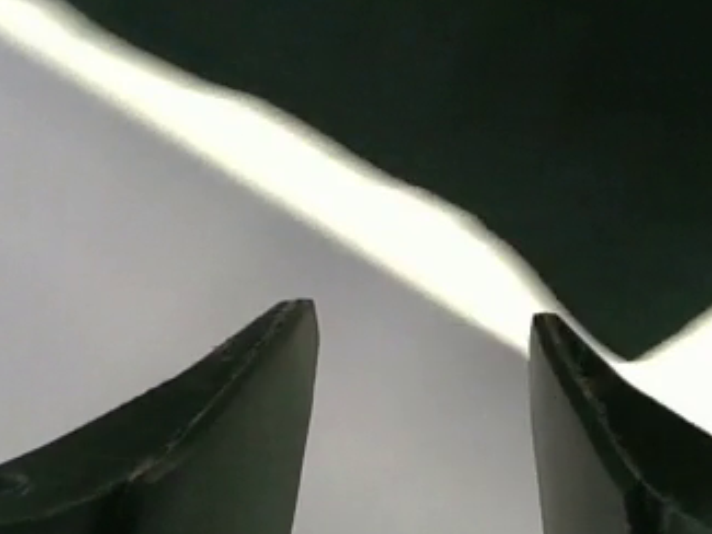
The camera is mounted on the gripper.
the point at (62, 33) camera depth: 23.6 cm.
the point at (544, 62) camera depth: 16.4 cm.
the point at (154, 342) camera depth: 29.1 cm.
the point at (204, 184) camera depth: 30.1 cm.
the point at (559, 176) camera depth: 19.1 cm.
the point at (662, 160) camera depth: 17.2 cm.
